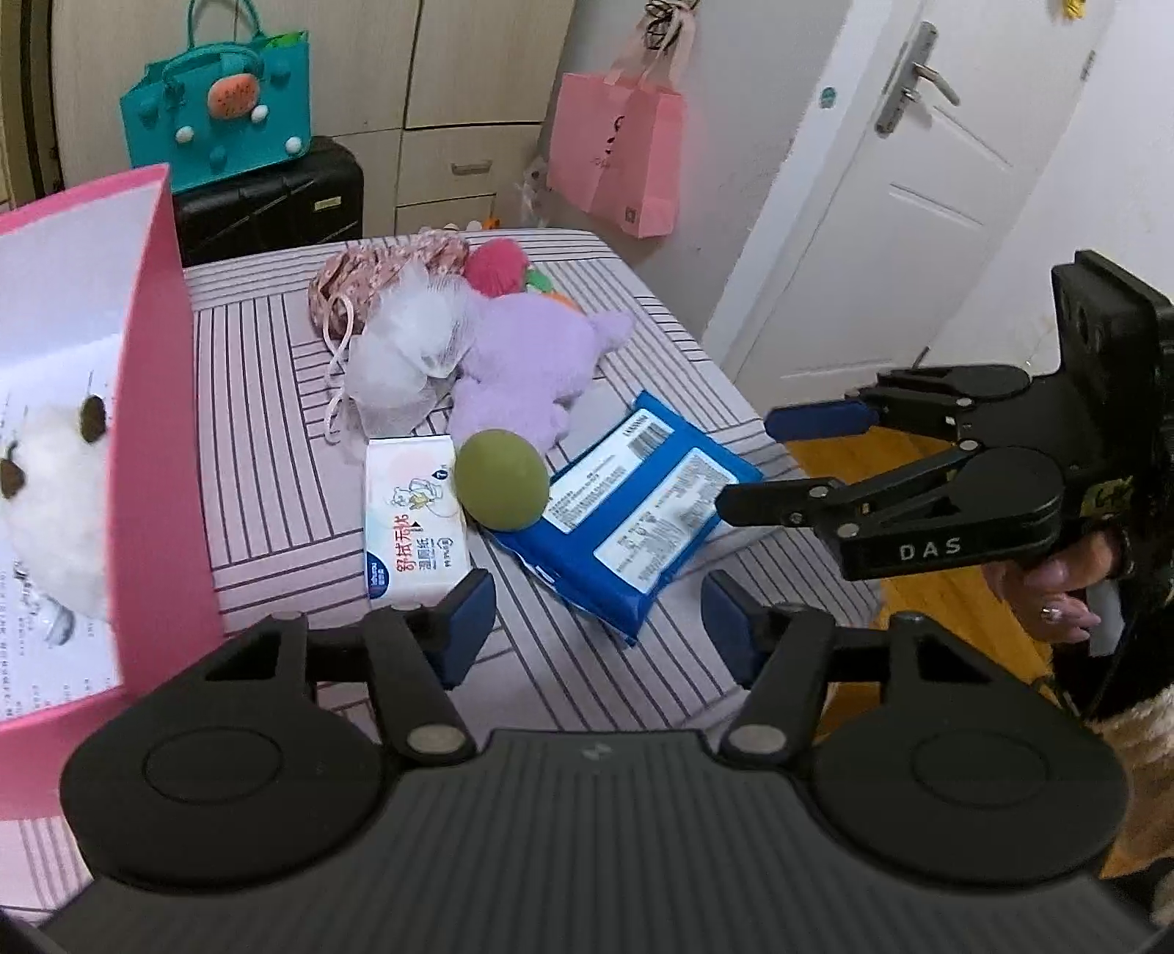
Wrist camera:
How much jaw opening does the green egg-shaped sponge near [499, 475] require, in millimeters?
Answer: Around 41 mm across.
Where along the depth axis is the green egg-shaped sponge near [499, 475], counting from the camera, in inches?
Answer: Estimated at 8.9 in.
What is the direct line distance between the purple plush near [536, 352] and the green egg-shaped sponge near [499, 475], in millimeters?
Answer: Looks like 79 mm.
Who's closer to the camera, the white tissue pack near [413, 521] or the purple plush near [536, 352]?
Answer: The white tissue pack is the nearer one.
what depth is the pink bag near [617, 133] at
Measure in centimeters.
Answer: The depth is 86.0 cm.
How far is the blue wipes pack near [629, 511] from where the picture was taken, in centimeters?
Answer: Looks like 25.9 cm.
